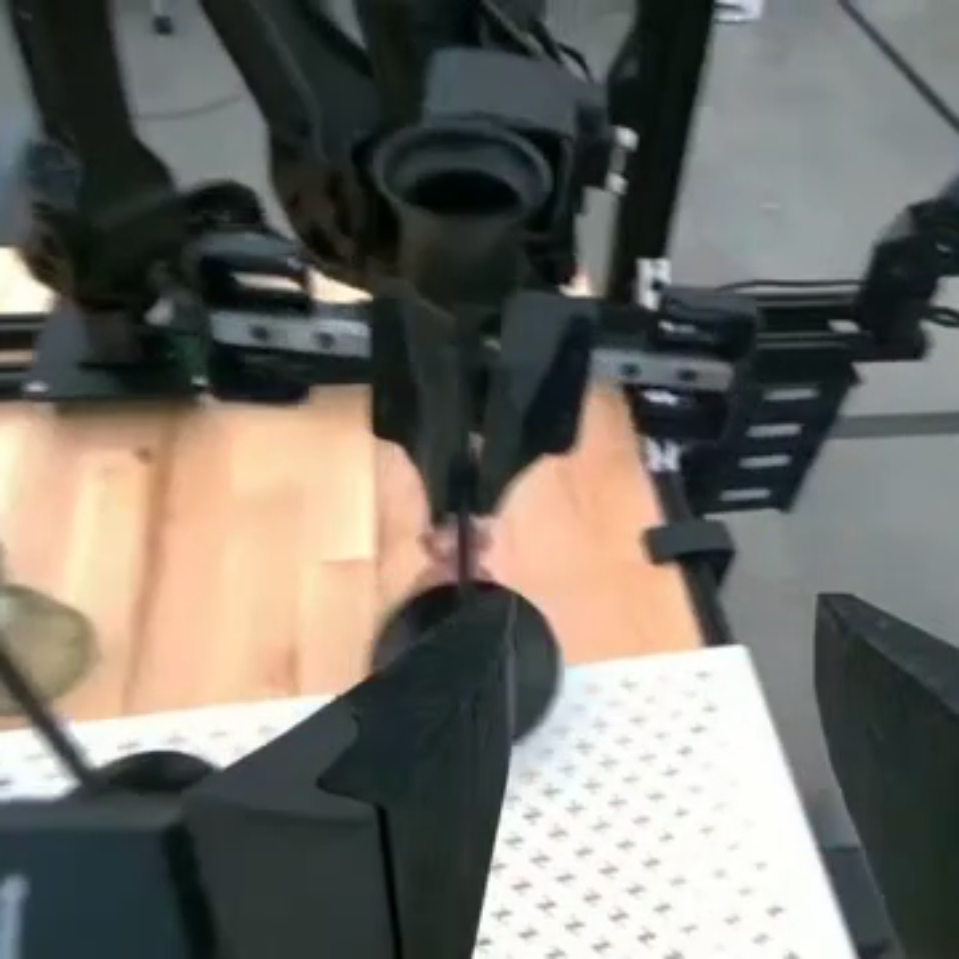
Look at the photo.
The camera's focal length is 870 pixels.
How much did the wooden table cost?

I can't tell what the wooden table cost from the photo.

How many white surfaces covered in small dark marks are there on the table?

There is one white surface covered in small dark marks.

how about the point at pixel (459, 174), up or down from the gripper's centerline in the gripper cam?

Up.

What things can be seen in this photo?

Black robot arms and grippers, a wooden tabletop, a white surface with small dark marks, a round black object and part of an olive-coloured round object are in view.

